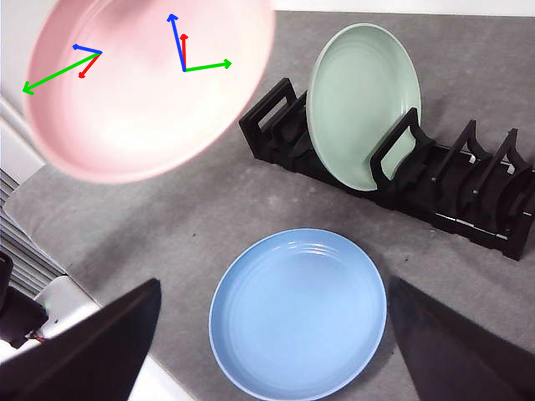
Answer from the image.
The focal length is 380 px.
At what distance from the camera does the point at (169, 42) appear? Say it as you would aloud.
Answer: Thirty-two centimetres.
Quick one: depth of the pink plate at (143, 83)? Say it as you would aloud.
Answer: Thirty-two centimetres.
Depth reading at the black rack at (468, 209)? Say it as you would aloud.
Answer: Forty-three centimetres.
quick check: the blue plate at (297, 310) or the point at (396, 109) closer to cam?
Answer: The blue plate at (297, 310).
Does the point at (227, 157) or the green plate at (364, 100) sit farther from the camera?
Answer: The point at (227, 157).
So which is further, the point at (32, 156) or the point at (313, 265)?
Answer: The point at (32, 156).
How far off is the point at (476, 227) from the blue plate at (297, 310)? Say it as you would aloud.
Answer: Twenty-two centimetres.
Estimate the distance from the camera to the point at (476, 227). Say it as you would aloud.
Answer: Forty-one centimetres.
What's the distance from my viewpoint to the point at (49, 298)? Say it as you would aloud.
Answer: Fifty-seven centimetres.
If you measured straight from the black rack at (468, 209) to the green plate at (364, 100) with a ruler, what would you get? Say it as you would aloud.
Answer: Eighteen centimetres.
